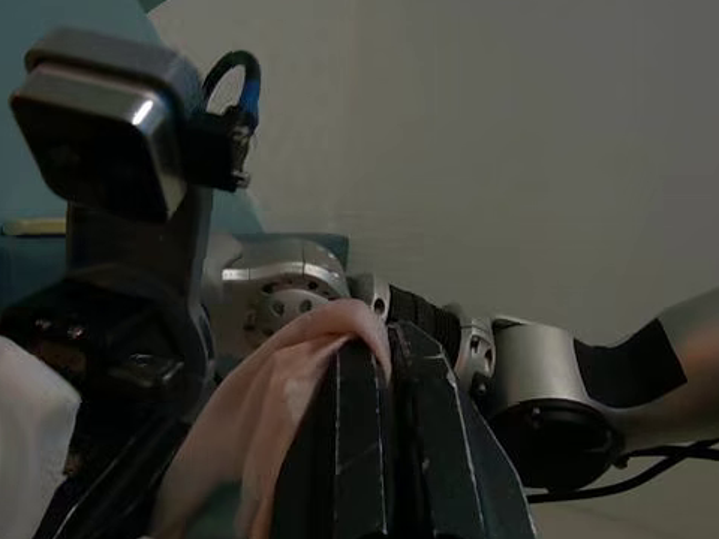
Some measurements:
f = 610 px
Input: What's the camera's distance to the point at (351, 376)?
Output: 8.2 cm
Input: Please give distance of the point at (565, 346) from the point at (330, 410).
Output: 25.5 cm
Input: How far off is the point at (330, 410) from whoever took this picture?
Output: 7.6 cm
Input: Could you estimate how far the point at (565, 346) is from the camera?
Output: 30.8 cm
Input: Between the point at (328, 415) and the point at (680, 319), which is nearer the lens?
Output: the point at (328, 415)
